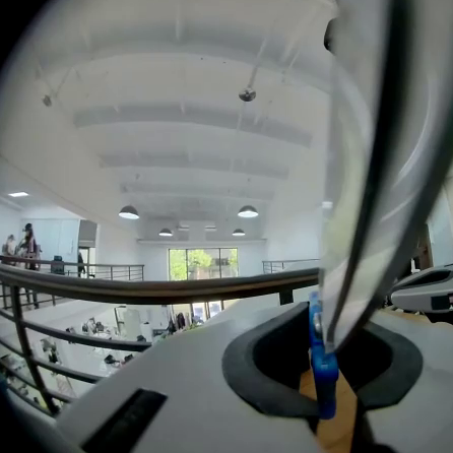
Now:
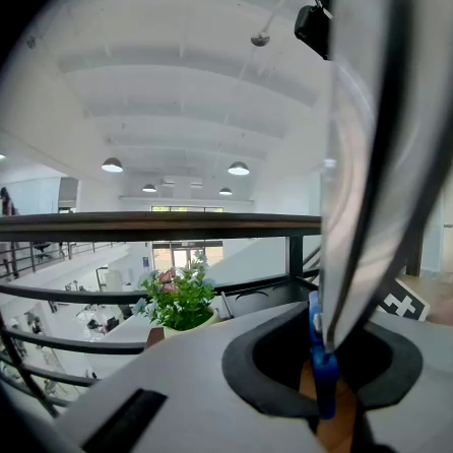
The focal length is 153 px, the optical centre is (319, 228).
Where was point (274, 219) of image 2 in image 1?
[250, 284]
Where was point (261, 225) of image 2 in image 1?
[240, 290]
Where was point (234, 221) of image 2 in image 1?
[218, 289]
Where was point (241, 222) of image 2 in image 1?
[223, 289]
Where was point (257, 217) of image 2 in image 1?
[236, 284]
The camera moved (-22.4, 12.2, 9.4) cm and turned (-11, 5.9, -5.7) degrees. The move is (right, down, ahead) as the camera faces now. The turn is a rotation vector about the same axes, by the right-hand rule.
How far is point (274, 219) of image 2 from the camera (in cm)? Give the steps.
Same point in image 1: (250, 284)
Lens distortion: too large to triangulate
Estimated depth ≈ 52.1 cm
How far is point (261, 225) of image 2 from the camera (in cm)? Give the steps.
Same point in image 1: (240, 290)
Lens distortion: too large to triangulate
Estimated depth ≈ 48.9 cm
